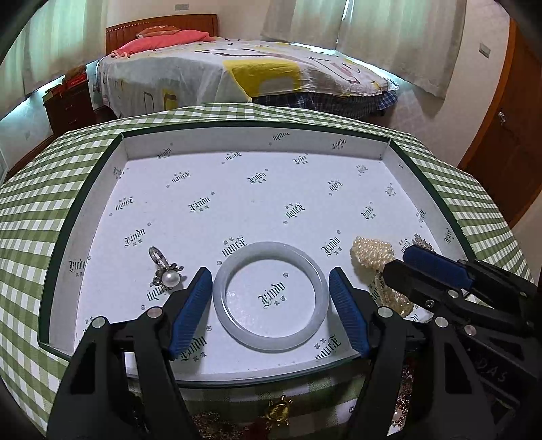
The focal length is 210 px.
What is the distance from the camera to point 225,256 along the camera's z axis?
0.448 ft

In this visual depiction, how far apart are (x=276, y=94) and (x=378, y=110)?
105.6 cm

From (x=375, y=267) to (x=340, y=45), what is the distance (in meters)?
1.79

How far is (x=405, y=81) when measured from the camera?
1.04m

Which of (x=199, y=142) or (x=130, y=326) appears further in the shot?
(x=199, y=142)

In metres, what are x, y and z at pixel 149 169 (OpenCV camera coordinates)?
(-0.124, -0.050, 0.183)

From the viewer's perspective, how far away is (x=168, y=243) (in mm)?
136

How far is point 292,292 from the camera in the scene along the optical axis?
0.13 m

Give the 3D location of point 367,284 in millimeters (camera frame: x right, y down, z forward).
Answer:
(70, 48, 135)

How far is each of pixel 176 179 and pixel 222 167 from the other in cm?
4.5

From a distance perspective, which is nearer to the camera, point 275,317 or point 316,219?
point 275,317

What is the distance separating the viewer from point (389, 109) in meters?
1.26

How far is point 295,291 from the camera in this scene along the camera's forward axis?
0.417ft

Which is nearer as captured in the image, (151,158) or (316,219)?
(316,219)

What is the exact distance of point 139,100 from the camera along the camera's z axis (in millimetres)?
583

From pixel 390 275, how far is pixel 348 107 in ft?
2.81

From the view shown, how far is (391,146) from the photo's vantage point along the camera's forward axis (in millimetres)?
233
